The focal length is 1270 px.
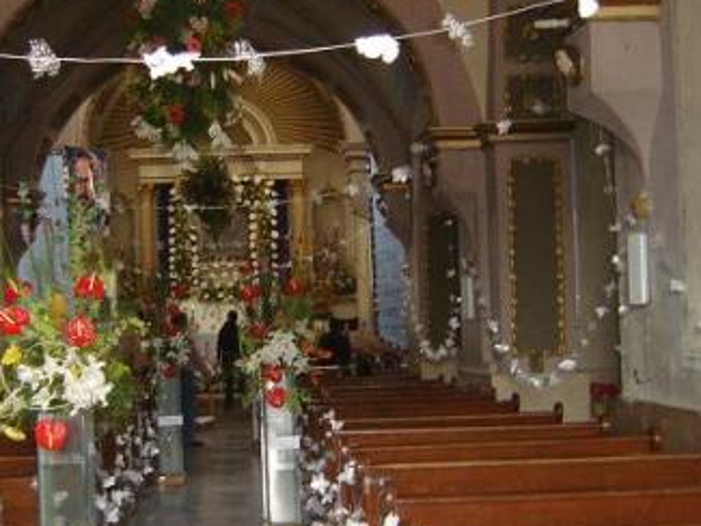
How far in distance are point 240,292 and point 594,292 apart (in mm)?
2993

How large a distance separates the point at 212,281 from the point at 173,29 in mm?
12694

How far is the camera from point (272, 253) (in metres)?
21.7

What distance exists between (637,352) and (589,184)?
135 inches

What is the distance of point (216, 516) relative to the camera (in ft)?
29.2

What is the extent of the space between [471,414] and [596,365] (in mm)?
2910

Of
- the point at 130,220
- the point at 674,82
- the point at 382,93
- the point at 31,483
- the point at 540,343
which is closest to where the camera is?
the point at 31,483

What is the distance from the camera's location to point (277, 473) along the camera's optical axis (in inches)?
315

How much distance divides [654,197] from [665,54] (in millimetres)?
737

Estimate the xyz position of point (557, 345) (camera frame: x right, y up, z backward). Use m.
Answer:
(1.66, -0.67, -10.39)

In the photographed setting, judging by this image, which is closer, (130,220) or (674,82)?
(674,82)

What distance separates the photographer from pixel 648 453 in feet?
18.7

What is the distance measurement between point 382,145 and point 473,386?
461 cm

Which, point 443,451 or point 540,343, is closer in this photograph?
point 443,451

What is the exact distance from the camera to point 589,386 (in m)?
10.0

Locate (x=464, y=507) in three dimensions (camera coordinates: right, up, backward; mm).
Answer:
(387, -830, -4320)

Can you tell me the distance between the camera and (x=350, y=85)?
15011 mm

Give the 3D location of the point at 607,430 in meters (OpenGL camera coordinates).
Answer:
(1.28, -0.84, -6.47)

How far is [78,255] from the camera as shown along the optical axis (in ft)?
15.4

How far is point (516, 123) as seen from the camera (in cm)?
1040

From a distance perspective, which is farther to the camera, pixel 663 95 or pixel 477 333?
pixel 477 333

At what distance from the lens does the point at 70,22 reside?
12751mm

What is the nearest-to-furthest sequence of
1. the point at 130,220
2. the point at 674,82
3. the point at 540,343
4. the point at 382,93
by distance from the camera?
1. the point at 674,82
2. the point at 540,343
3. the point at 382,93
4. the point at 130,220
